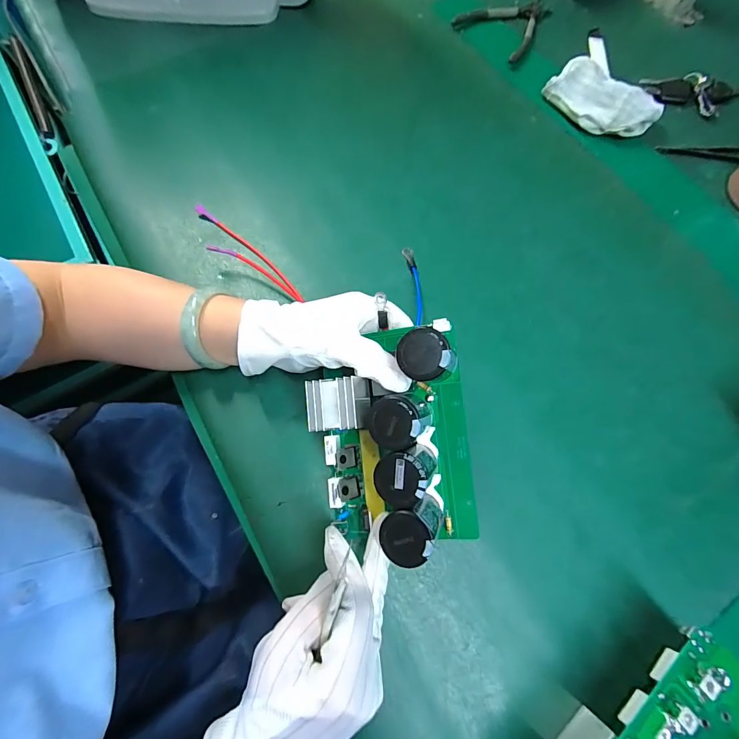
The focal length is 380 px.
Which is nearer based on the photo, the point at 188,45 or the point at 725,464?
the point at 725,464

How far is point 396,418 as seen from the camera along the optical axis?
0.788ft

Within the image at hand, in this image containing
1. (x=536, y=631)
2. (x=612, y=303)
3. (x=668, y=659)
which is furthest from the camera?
(x=612, y=303)

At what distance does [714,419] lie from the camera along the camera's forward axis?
1.129ft

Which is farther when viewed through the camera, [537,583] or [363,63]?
[363,63]

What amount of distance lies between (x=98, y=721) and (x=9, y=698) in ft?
0.197

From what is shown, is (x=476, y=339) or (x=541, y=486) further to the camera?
(x=476, y=339)

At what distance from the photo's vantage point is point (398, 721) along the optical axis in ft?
0.851

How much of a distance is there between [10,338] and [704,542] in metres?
0.552

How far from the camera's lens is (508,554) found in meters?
0.304

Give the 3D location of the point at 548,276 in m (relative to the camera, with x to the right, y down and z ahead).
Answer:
(0.191, -0.099, 0.401)

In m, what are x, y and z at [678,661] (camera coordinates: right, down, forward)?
(0.194, 0.183, 0.236)

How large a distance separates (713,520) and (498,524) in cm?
17.9

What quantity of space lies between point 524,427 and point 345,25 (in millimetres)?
608

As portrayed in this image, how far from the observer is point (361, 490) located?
0.963 feet

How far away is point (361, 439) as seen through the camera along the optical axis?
0.299 metres

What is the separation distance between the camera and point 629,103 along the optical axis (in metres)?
0.434

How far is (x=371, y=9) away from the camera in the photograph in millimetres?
541

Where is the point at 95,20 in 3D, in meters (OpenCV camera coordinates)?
(-0.370, -0.472, 0.509)

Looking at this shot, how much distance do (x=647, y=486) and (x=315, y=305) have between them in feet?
1.052

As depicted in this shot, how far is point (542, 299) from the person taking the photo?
0.390 m

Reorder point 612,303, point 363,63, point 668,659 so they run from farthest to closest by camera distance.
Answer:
point 363,63, point 612,303, point 668,659

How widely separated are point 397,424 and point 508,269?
0.820ft
